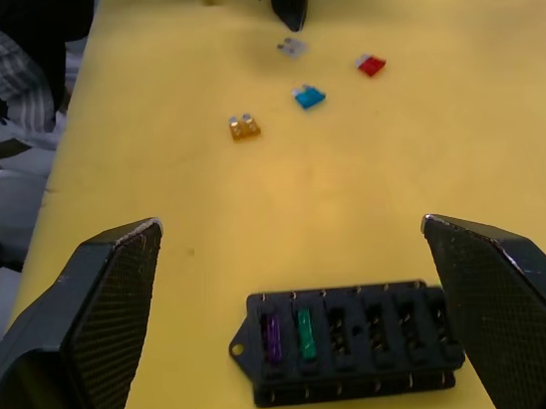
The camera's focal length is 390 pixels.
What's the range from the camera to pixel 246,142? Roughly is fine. 10 in.
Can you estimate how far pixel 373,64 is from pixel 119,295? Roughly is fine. 11 in.
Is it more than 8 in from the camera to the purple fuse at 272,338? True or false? False.
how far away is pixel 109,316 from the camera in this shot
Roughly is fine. 3 in.
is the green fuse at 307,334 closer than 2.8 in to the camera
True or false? False.
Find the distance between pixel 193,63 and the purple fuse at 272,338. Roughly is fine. 8 in.
